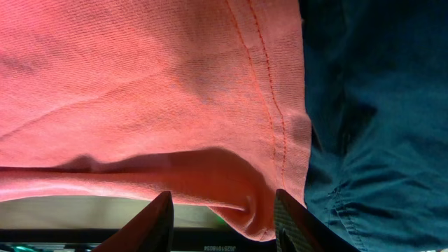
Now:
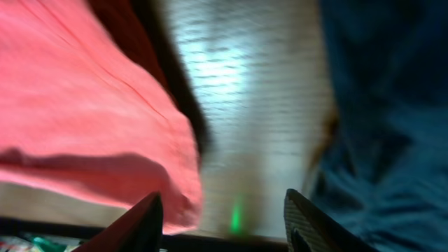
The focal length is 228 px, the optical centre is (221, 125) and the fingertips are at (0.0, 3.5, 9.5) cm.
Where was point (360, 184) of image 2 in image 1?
[327, 158]
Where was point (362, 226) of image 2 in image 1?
[335, 200]
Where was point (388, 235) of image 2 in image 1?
[361, 206]
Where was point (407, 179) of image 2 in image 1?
[373, 149]
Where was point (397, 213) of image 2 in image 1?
[367, 184]
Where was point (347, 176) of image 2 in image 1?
[315, 152]
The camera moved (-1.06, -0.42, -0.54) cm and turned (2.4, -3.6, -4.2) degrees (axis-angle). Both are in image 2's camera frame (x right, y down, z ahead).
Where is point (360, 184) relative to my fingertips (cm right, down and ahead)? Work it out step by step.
Same point in image 1: (327, 158)
Lens distortion: small
Without the rotation = (327, 158) rotated by (-2.4, 3.6, 4.2) degrees = (343, 178)
Shift in x = 343 − 360 = -17 px
Pixels from centre = 343 − 221 = 122 px
Depth = (focal length × move right − pixels from centre × move ahead) / shift = (228 × (-1.06) − 122 × (-0.54)) / (-17) = (-241.68 − (-65.88)) / (-17) = -175.8 / (-17) = 10.3 cm
Right of the camera = (x − centre x) × depth / focal length = (360 − 221) × 10.3 / 228 = 6.3 cm
Down from the camera = (y − centre y) × depth / focal length = (184 − 125) × 10.3 / 228 = 2.7 cm
Offset = (right, down, depth) − fingertips = (6.3, 2.7, 10.3) − (0.0, 3.5, 9.5) = (6.3, -0.8, 0.8) cm
Would closing now pinch that exact spot? no
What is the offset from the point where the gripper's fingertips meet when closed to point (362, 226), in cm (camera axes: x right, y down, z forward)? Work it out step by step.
Same point in image 1: (335, 200)
Lens distortion: small
Without the rotation = (335, 200) rotated by (-2.4, 3.6, 4.2) degrees = (349, 223)
Shift in x = 349 − 362 = -13 px
Pixels from centre = 349 − 221 = 128 px
Depth = (focal length × move right − pixels from centre × move ahead) / shift = (228 × (-1.06) − 128 × (-0.54)) / (-13) = (-241.68 − (-69.12)) / (-13) = -172.56 / (-13) = 13.3 cm
Right of the camera = (x − centre x) × depth / focal length = (362 − 221) × 13.3 / 228 = 8.2 cm
Down from the camera = (y − centre y) × depth / focal length = (226 − 125) × 13.3 / 228 = 5.9 cm
Offset = (right, down, depth) − fingertips = (8.2, 5.9, 13.3) − (0.0, 3.5, 9.5) = (8.2, 2.4, 3.8) cm
Would closing now pinch that exact spot? no
